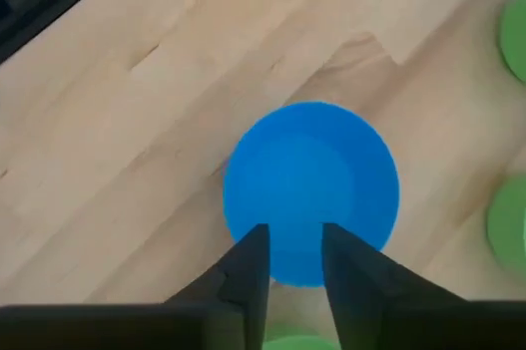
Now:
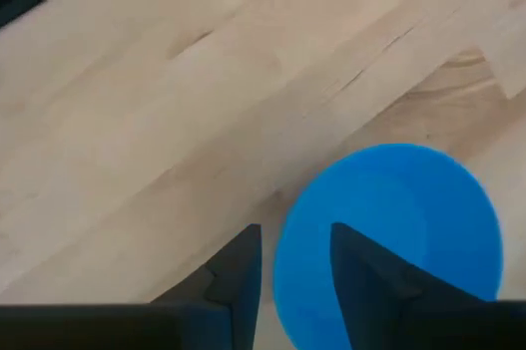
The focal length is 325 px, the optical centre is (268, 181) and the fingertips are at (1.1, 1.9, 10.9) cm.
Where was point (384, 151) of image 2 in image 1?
[296, 110]
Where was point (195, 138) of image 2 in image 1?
[156, 127]
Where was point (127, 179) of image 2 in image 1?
[108, 165]
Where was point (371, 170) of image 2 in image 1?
[291, 126]
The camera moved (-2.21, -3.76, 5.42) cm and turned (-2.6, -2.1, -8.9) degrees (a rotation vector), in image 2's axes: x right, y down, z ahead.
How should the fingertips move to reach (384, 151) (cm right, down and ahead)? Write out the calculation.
Same point in image 1: (296, 110)
Lens distortion: small
Without the rotation = (296, 110) rotated by (2.6, 2.1, 8.9) degrees = (320, 100)
Disparity in x = 320 - 384 = -64 px
Pixels from centre = 320 - 268 = 52 px
Depth = (focal length × move right - pixels from centre × move ahead) / disparity = (325 × (-2.21) - 52 × 5.42) / (-64) = (-718.25 - 281.84) / (-64) = -1000.09 / (-64) = 15.6 cm
Right of the camera = (x - centre x) × depth / focal length = (384 - 268) × 15.6 / 325 = 5.6 cm
Down from the camera = (y - centre y) × depth / focal length = (151 - 181) × 15.6 / 325 = -1.4 cm
From the fingertips = (right, down, depth) - fingertips = (5.6, -1.4, 15.6) - (1.1, 1.9, 10.9) = (4.5, -3.3, 4.7) cm
Between the fingers? no
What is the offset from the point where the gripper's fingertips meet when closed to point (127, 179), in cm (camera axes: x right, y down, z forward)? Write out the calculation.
Same point in image 1: (108, 165)
Lens distortion: small
Without the rotation = (108, 165) rotated by (2.6, 2.1, 8.9) degrees = (127, 127)
Disparity in y = 127 - 179 = -52 px
Pixels from centre = 127 - 181 = -54 px
Depth = (focal length × move down - pixels from centre × move ahead) / disparity = (325 × (-3.76) - (-54) × 5.42) / (-52) = (-1222 - (-292.68)) / (-52) = -929.32 / (-52) = 17.9 cm
Right of the camera = (x - centre x) × depth / focal length = (127 - 268) × 17.9 / 325 = -7.8 cm
Down from the camera = (y - centre y) × depth / focal length = (179 - 181) × 17.9 / 325 = -0.1 cm
From the fingertips = (right, down, depth) - fingertips = (-7.8, -0.1, 17.9) - (1.1, 1.9, 10.9) = (-8.9, -2.0, 7.0) cm
Between the fingers? no
